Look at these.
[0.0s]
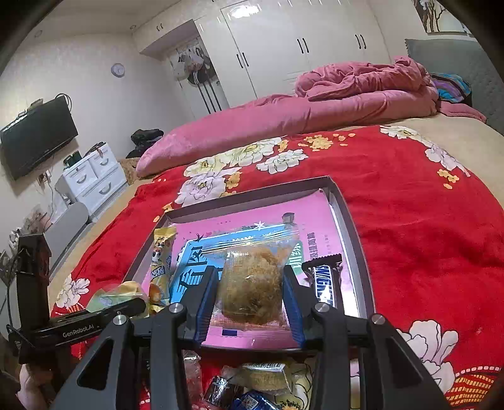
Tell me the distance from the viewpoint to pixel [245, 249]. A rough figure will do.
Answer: 12 centimeters
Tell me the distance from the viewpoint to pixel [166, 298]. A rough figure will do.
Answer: 21 centimeters
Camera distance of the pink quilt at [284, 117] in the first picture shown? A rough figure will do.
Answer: 55 centimeters
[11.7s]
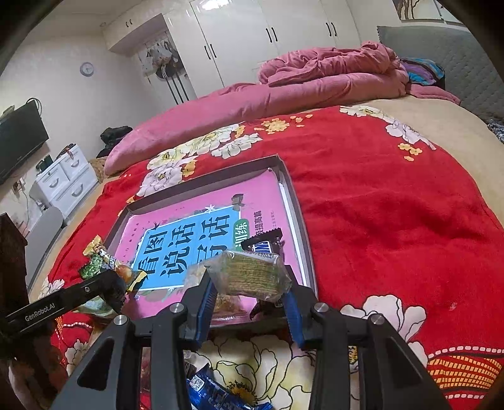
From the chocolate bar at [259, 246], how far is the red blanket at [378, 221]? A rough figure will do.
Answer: 13 centimeters
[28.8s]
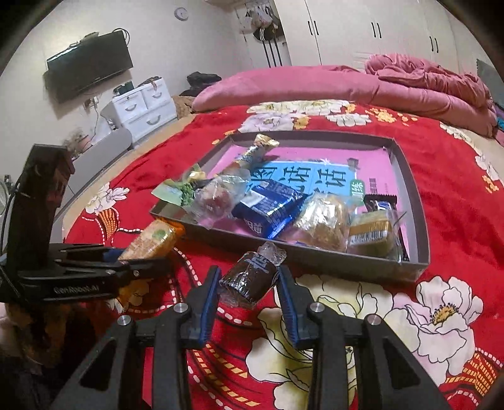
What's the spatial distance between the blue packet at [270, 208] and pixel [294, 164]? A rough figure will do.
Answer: 13 centimeters
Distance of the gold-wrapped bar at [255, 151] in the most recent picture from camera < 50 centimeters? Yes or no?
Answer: yes
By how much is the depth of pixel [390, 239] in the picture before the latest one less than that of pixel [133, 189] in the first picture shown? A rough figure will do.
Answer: 60 centimeters
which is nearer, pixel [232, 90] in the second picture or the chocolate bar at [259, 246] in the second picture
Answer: the chocolate bar at [259, 246] in the second picture
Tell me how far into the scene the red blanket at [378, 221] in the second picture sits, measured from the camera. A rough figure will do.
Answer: 17 centimeters
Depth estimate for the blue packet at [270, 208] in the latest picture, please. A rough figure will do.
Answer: 18 centimeters
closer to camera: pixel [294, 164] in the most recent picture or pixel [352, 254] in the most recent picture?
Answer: pixel [352, 254] in the most recent picture
